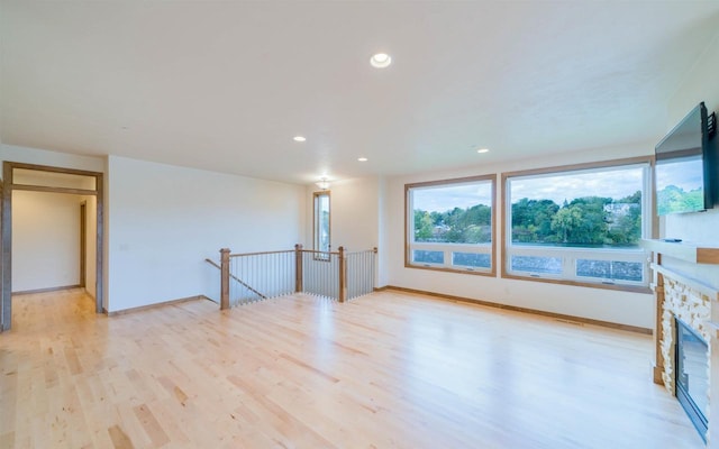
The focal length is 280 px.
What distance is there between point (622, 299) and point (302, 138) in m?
5.20

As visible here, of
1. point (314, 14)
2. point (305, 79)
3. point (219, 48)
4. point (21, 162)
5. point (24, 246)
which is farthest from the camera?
point (24, 246)

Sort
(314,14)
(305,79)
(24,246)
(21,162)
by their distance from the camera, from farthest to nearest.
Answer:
(24,246) → (21,162) → (305,79) → (314,14)

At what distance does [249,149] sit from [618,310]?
20.0ft

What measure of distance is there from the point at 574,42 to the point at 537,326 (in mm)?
3935

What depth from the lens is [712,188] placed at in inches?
73.0

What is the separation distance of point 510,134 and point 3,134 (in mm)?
6649

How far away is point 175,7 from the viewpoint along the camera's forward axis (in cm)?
157

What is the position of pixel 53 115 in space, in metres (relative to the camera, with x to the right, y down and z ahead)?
(-3.33, -1.19, 3.10)

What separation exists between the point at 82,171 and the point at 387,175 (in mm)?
5705

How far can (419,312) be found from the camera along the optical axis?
5004 mm

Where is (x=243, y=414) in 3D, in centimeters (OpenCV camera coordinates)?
(-95, 155, 232)

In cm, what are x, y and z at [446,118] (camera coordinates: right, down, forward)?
(96, -118, 315)

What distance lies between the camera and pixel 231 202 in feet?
21.6

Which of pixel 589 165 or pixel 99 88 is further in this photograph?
pixel 589 165

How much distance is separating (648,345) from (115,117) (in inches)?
275

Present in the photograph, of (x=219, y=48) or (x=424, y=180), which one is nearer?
(x=219, y=48)

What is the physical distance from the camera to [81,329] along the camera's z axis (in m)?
4.22

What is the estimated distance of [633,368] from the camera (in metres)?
3.06

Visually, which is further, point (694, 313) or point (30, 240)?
point (30, 240)

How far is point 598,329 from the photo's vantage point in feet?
13.8

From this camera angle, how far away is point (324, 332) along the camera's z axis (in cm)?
408

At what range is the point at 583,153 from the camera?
4.52m
